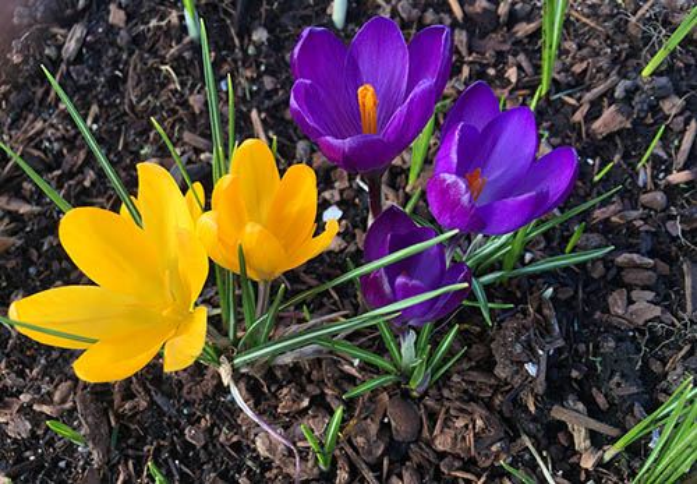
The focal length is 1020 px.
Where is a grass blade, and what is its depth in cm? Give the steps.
Position in the image: (95, 149)
Opposite edges: (43, 66), (141, 223)
Span in pixels = sqrt((141 - 43)**2 + (223 - 66)**2) = 185 px
Real span ~ 5.5 cm
Distance = focal length * real span / span in pixels = 1020 * 5.5 / 185 = 30.3 cm
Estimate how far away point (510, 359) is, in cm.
33.6
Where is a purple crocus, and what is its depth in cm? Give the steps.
Position in the image: (367, 89)
Opposite edges: (299, 124), (452, 46)
Span in pixels = sqrt((452 - 299)**2 + (124 - 46)**2) = 172 px
Real span ~ 4.8 cm
Distance = focal length * real span / span in pixels = 1020 * 4.8 / 172 = 28.5 cm
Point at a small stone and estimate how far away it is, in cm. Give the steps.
Position in the image: (403, 420)
Opposite edges: (396, 396), (410, 441)
Span in pixels = sqrt((410 - 396)**2 + (441 - 396)**2) = 47 px
Real span ~ 1.5 cm
Distance = focal length * real span / span in pixels = 1020 * 1.5 / 47 = 32.6 cm
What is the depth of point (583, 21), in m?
0.412
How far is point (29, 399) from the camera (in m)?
0.346
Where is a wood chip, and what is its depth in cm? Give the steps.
Position in the image: (583, 421)
Opposite edges: (552, 410), (619, 434)
Span in pixels = sqrt((619 - 552)**2 + (434 - 410)**2) = 71 px
Real span ~ 2.3 cm
Distance = focal length * real span / span in pixels = 1020 * 2.3 / 71 = 33.0 cm
